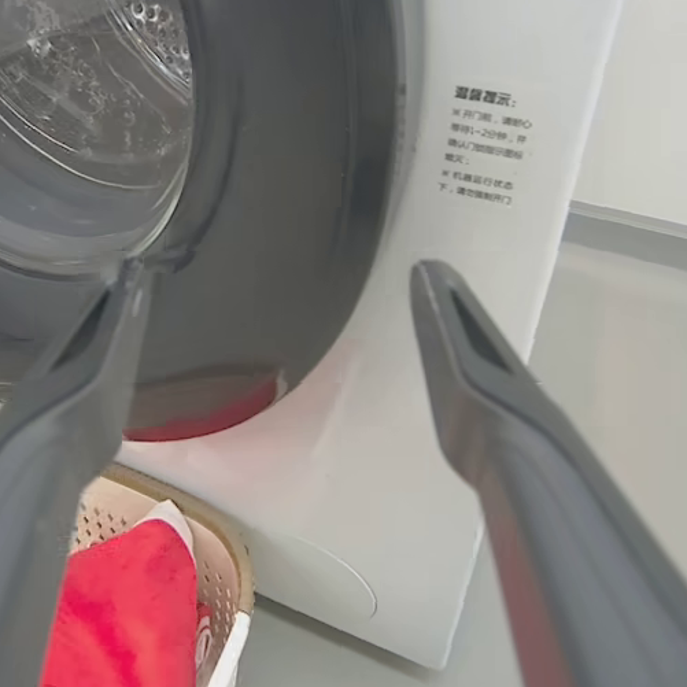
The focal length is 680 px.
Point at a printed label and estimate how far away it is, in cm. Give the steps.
Pixel: (481, 151)
Edges: (473, 201), (498, 89)
Apparent span = √((498 - 473)² + (201 - 89)²) = 115 px
True span ≈ 4.3 cm
Depth = focal length × true span / apparent span = 680 × 4.3 / 115 = 25.4 cm
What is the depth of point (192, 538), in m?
0.440
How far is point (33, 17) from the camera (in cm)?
36.0
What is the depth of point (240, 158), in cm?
25.8
